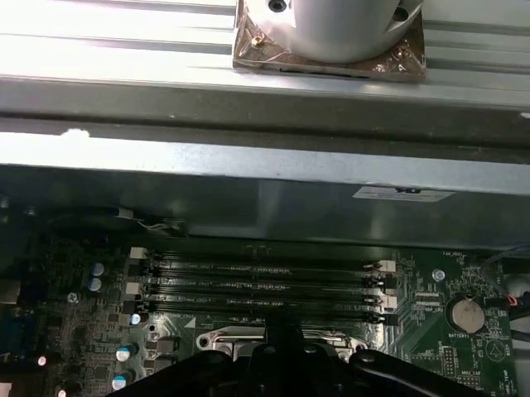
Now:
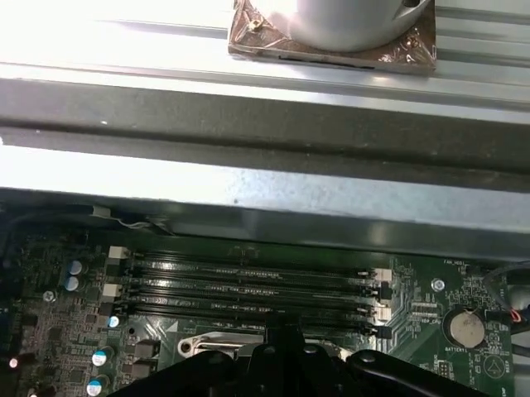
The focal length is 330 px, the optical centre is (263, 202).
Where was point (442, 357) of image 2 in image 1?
[446, 343]
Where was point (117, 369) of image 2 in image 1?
[139, 365]
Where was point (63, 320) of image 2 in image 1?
[86, 320]
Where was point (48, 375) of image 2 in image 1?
[73, 373]
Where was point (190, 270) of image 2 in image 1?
[205, 269]
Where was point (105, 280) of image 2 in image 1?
[126, 280]
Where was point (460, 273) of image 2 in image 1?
[459, 263]
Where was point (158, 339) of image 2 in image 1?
[178, 335]
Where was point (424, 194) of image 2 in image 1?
[424, 166]
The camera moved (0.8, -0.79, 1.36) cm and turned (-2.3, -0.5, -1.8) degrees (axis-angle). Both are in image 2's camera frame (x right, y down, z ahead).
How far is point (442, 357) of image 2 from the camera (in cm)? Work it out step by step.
Match in image 1: (446, 343)
Lens distortion: small
With the camera's turn undone = (446, 343) rotated by (2.3, 0.5, 1.8) degrees = (442, 334)
Shift in y = 334 - 357 = -23 px
Pixels from centre = 334 - 202 = 132 px
Depth = (focal length × move down - pixels from centre × move ahead) / shift = (330 × (-0.79) - 132 × 1.36) / (-23) = (-260.7 - 179.52) / (-23) = -440.22 / (-23) = 19.1 cm
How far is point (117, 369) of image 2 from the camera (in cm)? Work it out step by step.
Match in image 1: (139, 365)
Lens distortion: small
With the camera's turn undone = (139, 365) rotated by (2.3, 0.5, 1.8) degrees = (140, 345)
Shift in y = 345 - 369 = -24 px
Pixels from centre = 345 - 202 = 143 px
Depth = (focal length × move down - pixels from centre × move ahead) / shift = (330 × (-0.79) - 143 × 1.36) / (-24) = (-260.7 - 194.48) / (-24) = -455.18 / (-24) = 19.0 cm
